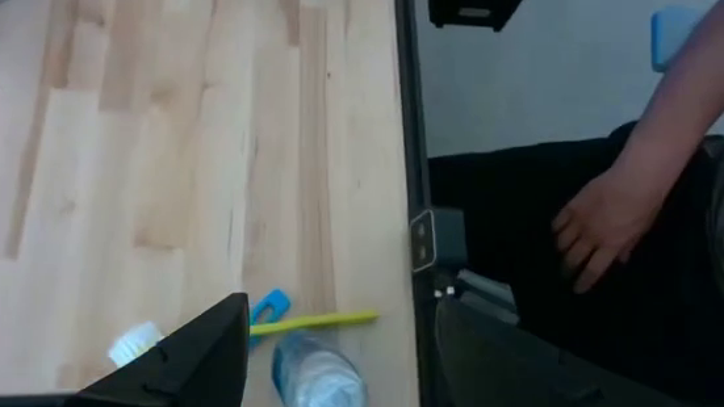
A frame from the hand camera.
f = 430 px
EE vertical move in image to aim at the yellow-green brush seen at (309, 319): down
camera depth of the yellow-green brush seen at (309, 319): 367 mm
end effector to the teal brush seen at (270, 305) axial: 239 mm
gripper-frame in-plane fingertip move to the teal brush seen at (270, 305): left: 47 mm, down: 130 mm
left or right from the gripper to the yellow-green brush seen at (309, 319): left
